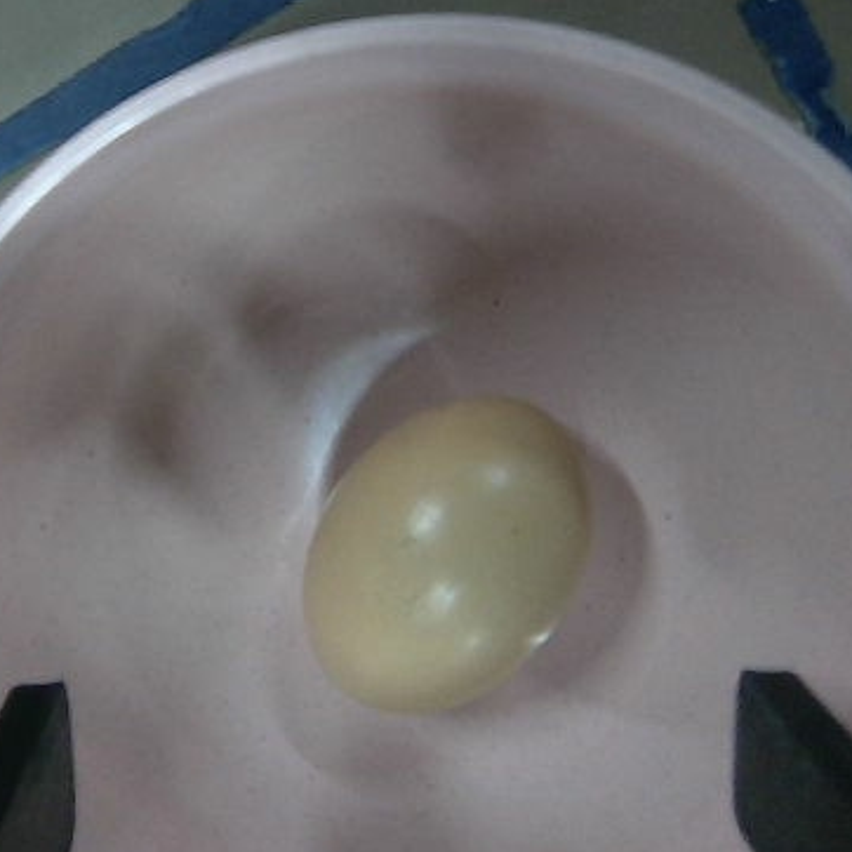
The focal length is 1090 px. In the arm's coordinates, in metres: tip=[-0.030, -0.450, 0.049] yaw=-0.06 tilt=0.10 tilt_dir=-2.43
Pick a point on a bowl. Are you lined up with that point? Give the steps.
Bowl: at (342, 229)
Spot straight below the gripper: (393, 659)
Offset right in the picture ≈ -0.009 m
Offset up in the picture ≈ 0.067 m
Picture right, in the arm's axes = (cos(yaw), sin(yaw)) = (cos(-0.06), sin(-0.06)) = (0.998, -0.060)
Picture up, in the arm's axes = (-sin(yaw), cos(yaw)) = (0.060, 0.998)
Move = offset right · picture right + offset up · picture up = -0.009 · (0.998, -0.060) + 0.067 · (0.060, 0.998) = (-0.005, 0.067) m
Goal = tip + move = (-0.030, -0.450) + (-0.005, 0.067) = (-0.035, -0.383) m
Distance to move = √((-0.005)² + 0.067²) = 0.067 m
Lined up (within 0.02 m)? 0.067 ≥ 0.02, so no
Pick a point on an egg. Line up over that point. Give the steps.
Egg: at (453, 537)
Spot straight below the gripper: (393, 659)
Offset right in the picture ≈ 0.009 m
Offset up in the picture ≈ 0.021 m
Picture right, in the arm's axes = (cos(yaw), sin(yaw)) = (cos(-0.06), sin(-0.06)) = (0.998, -0.060)
Picture up, in the arm's axes = (-sin(yaw), cos(yaw)) = (0.060, 0.998)
Move = offset right · picture right + offset up · picture up = 0.009 · (0.998, -0.060) + 0.021 · (0.060, 0.998) = (0.010, 0.020) m
Goal = tip + move = (-0.030, -0.450) + (0.010, 0.020) = (-0.020, -0.430) m
Distance to move = √(0.010² + 0.020²) = 0.022 m
Lined up already (within 0.02 m)? 0.022 ≥ 0.02, so no
